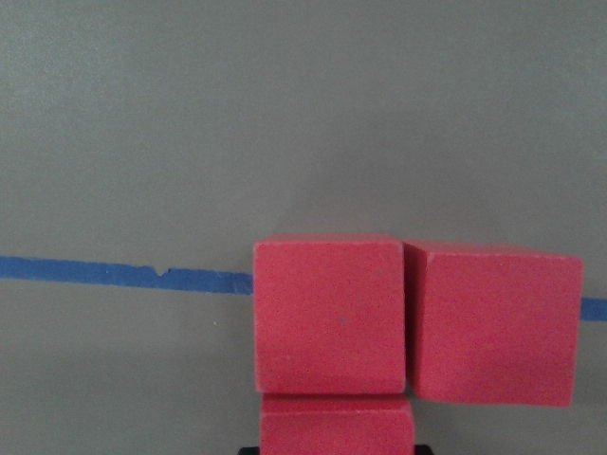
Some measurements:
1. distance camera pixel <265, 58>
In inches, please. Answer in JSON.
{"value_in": 7.5}
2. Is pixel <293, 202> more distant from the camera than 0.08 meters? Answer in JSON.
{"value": true}
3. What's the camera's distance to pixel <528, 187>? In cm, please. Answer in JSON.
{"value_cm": 19.0}
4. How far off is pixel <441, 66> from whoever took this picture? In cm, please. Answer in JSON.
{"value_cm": 18.8}
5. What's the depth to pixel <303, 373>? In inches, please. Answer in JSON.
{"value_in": 5.8}
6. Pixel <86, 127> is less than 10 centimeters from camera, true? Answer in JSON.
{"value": false}
